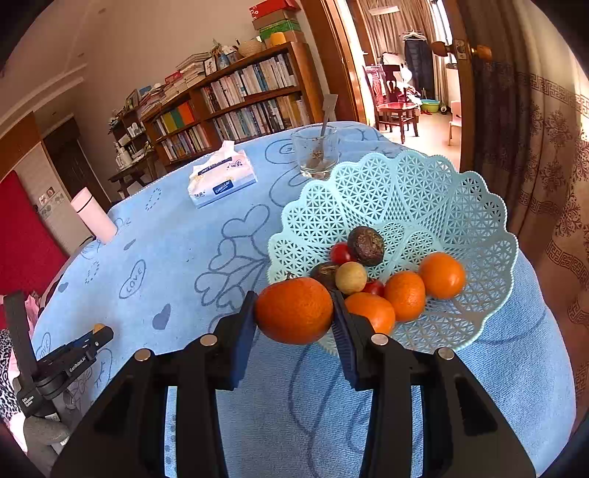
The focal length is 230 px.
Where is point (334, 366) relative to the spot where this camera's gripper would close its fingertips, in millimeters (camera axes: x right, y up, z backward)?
(32, -61, -25)

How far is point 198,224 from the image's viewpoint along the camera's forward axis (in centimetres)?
35.7

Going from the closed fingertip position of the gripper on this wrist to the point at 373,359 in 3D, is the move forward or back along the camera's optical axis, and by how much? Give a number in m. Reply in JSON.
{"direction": "back", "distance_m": 0.061}

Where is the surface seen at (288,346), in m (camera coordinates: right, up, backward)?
(-0.003, -0.090, -0.177)

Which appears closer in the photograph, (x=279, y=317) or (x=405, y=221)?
(x=279, y=317)

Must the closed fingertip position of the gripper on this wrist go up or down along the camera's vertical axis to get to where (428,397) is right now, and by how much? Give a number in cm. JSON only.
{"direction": "down", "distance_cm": 1.7}

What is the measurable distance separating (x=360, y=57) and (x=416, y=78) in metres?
1.97

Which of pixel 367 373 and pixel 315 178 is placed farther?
pixel 315 178

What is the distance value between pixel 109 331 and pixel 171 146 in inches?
80.90

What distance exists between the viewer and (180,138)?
1666mm

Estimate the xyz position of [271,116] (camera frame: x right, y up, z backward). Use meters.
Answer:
(-0.123, 0.767, -1.238)

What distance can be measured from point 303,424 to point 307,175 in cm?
34.6

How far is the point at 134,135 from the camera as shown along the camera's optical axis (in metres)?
1.90

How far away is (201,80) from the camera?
1.12 metres

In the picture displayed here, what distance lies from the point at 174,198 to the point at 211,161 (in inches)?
5.67

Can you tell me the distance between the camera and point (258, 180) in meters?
0.41

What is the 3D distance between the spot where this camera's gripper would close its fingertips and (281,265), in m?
0.07

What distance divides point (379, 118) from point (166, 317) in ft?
9.84

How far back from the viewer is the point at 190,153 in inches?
67.97

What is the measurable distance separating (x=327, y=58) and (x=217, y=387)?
57.18 inches

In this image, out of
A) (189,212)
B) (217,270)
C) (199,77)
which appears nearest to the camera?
(217,270)

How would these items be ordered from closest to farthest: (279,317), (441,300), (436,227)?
(279,317) → (441,300) → (436,227)

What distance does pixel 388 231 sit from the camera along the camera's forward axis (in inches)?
8.80

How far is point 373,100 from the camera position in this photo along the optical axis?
2.16 meters

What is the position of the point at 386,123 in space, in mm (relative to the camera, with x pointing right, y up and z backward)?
(1148, 1421, -2308)

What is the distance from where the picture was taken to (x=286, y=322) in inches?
3.82
